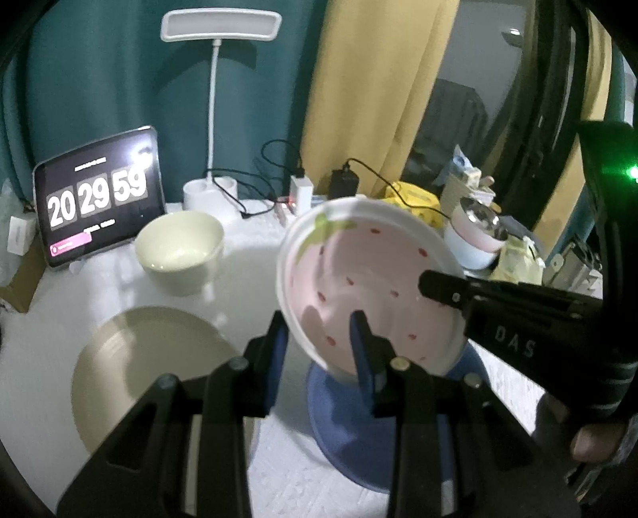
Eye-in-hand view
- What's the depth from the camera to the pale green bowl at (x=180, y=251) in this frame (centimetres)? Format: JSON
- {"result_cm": 31.9}
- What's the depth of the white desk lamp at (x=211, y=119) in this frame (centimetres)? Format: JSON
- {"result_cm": 29.4}
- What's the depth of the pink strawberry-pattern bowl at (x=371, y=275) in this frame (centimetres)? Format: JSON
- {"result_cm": 18.2}
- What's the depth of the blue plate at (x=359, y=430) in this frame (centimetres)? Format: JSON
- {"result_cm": 19.3}
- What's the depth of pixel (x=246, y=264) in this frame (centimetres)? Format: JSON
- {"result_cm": 34.1}
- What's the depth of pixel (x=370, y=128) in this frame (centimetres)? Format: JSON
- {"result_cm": 38.8}
